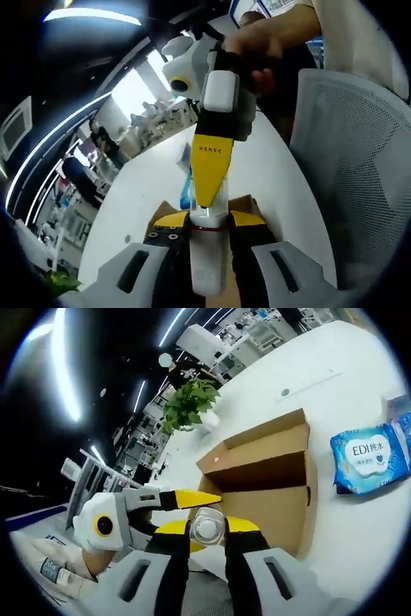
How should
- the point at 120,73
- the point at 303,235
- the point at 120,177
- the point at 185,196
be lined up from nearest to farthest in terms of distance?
the point at 303,235 < the point at 185,196 < the point at 120,177 < the point at 120,73

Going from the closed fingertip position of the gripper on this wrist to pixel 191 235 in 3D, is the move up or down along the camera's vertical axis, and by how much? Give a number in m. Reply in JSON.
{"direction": "down", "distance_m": 0.018}

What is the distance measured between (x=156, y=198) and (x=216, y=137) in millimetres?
473

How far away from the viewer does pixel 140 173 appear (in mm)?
725

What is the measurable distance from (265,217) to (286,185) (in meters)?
0.088

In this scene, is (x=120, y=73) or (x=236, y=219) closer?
(x=236, y=219)

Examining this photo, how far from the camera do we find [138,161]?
90.2cm

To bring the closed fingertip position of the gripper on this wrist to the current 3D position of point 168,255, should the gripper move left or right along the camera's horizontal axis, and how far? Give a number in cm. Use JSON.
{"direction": "left", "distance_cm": 1.8}

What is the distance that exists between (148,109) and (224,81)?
4.174 m

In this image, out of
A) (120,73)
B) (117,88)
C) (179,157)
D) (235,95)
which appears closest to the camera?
(235,95)

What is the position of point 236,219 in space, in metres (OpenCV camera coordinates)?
(0.021, 0.052, 0.096)

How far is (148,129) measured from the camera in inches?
151.56

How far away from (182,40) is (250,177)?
0.332 m

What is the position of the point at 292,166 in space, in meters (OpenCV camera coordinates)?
(0.207, 0.034, 0.295)

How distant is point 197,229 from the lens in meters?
0.099

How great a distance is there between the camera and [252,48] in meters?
0.117

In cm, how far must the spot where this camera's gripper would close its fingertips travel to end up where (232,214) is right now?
2.7

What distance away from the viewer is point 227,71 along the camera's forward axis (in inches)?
3.36

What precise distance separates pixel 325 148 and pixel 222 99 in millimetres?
276

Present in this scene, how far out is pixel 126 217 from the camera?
1.532 ft

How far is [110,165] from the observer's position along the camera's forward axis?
208.6 centimetres

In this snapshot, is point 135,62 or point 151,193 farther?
point 135,62

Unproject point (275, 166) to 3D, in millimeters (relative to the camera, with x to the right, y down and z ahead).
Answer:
(172, 36, 326)

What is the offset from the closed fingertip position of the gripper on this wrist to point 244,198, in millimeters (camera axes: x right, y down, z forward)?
(60, 24, 87)

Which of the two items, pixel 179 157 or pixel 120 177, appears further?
pixel 120 177

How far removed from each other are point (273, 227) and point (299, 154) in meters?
0.203

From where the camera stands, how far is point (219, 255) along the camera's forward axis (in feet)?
0.278
